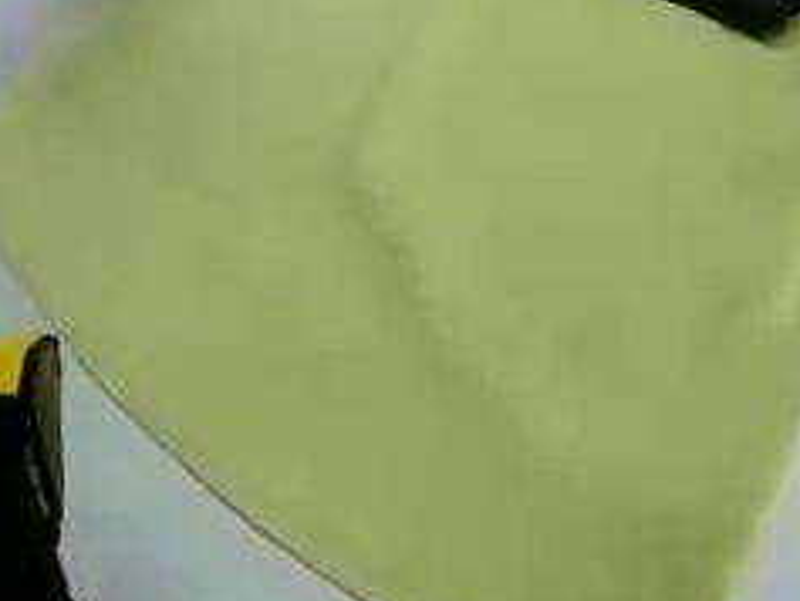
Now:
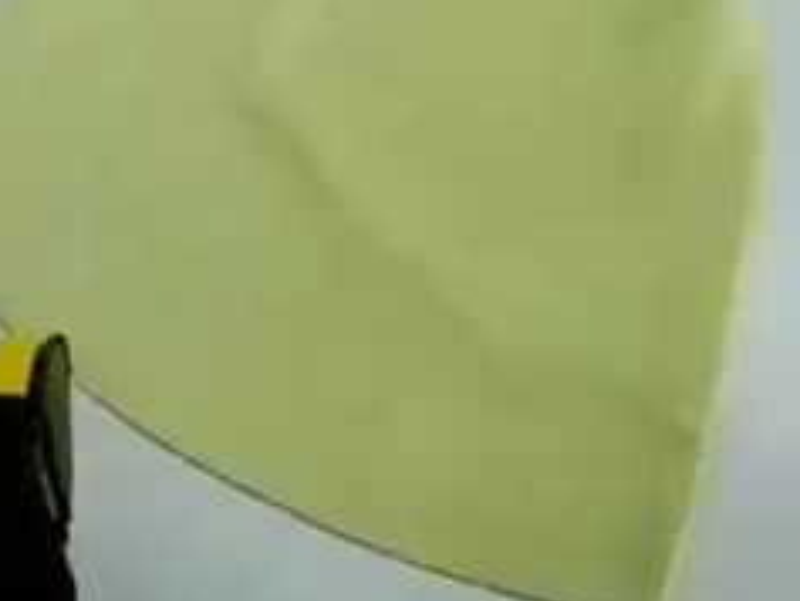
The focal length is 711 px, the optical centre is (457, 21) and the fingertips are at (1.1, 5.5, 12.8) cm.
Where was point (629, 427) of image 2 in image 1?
[660, 557]
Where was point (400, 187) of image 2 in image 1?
[487, 301]
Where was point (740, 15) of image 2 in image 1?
out of view
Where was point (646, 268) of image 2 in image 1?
[710, 421]
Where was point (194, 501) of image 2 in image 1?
[234, 544]
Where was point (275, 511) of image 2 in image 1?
[312, 569]
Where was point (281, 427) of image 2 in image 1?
[332, 497]
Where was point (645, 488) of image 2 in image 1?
out of view
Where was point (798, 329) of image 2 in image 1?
out of view
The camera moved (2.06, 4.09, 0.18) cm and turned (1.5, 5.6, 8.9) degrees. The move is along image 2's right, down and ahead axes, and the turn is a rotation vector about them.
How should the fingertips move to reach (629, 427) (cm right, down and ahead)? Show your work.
Same point in image 1: (660, 557)
Lens distortion: too large to triangulate
Estimated depth ≈ 13.4 cm
Right of the camera ≈ 3.7 cm
Down from the camera ≈ 8.8 cm
From the fingertips = (right, down, depth) − fingertips = (3.7, 8.8, 13.4) − (1.1, 5.5, 12.8) = (2.6, 3.3, 0.6) cm
If I closed now, would that point be between the fingertips? no
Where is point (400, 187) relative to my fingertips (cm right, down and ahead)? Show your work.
Same point in image 1: (487, 301)
Lens distortion: too large to triangulate
Estimated depth ≈ 19.1 cm
Right of the camera = (x − centre x) × depth / focal length = (400 − 457) × 19.1 / 711 = -1.5 cm
Down from the camera = (y − centre y) × depth / focal length = (187 − 21) × 19.1 / 711 = 4.5 cm
From the fingertips = (right, down, depth) − fingertips = (-1.5, 4.5, 19.1) − (1.1, 5.5, 12.8) = (-2.6, -1.0, 6.3) cm
If I closed now, would that point be between the fingertips? no
